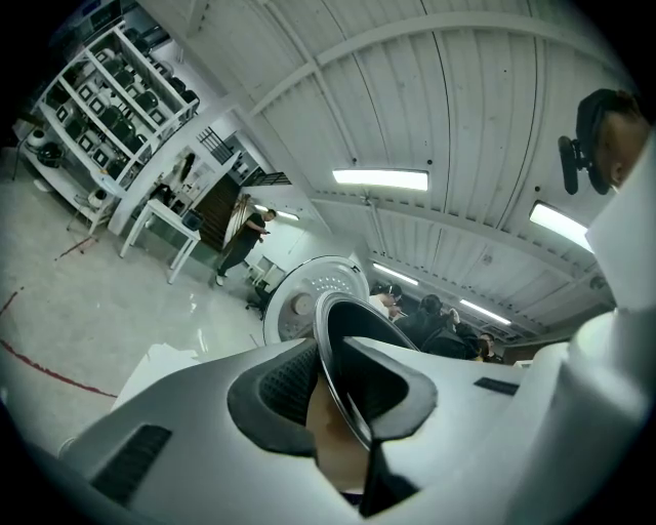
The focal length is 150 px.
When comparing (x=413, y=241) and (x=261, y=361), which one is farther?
(x=413, y=241)

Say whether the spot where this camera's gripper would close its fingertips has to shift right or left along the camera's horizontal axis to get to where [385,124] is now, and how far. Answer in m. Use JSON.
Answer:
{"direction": "right", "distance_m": 0.584}

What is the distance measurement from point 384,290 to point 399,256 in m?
2.32

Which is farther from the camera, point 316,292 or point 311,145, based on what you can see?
point 311,145

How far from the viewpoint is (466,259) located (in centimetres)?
213.6

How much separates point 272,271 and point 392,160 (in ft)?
11.73

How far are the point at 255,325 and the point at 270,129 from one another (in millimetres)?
3404

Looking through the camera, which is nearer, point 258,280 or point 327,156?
point 327,156

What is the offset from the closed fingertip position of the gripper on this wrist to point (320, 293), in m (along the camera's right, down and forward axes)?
(-0.028, 0.012, 0.201)

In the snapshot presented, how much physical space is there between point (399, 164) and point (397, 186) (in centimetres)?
44.6

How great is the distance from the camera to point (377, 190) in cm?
221.7

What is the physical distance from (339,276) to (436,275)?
3.73 m

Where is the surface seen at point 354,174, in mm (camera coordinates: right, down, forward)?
(289, -1039, 1697)

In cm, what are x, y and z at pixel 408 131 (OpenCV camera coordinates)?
(79.9, -132.5, 120.0)

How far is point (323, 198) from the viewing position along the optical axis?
3.07 metres

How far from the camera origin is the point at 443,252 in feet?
7.96

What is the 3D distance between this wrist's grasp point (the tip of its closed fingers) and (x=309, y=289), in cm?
19.0

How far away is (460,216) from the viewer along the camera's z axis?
5.365ft

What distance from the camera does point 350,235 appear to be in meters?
3.87

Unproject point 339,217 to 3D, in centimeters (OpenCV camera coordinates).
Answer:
(23.5, -104.7, 361.5)

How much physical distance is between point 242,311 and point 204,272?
1.04m

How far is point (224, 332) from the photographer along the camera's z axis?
1632 mm

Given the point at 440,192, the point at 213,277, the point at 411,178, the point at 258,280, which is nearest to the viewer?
the point at 411,178

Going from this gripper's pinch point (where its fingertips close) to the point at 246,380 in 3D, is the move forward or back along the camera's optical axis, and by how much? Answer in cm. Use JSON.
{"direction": "back", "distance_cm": 5.7}

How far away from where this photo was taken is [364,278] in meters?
0.37

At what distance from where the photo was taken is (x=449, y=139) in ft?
3.32

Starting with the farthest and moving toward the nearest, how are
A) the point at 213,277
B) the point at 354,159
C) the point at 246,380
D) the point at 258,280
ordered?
the point at 258,280
the point at 213,277
the point at 354,159
the point at 246,380
